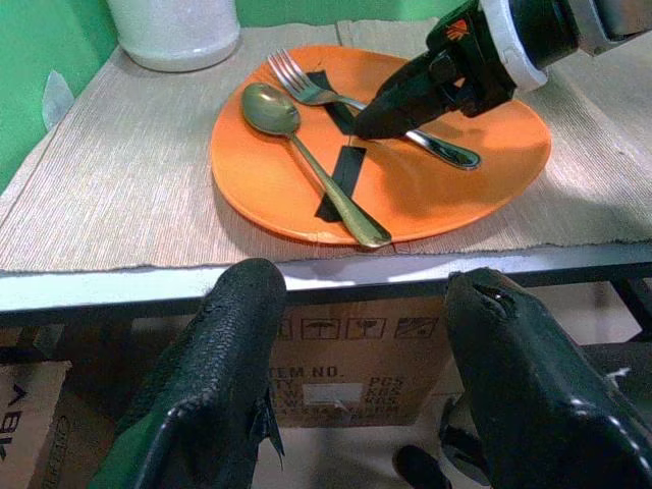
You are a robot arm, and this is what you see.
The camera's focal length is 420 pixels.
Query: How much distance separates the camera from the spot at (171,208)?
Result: approx. 25.1 cm
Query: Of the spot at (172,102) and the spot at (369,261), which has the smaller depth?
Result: the spot at (369,261)
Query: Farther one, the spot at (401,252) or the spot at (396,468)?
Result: the spot at (396,468)
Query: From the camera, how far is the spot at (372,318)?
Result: approx. 49.3 cm
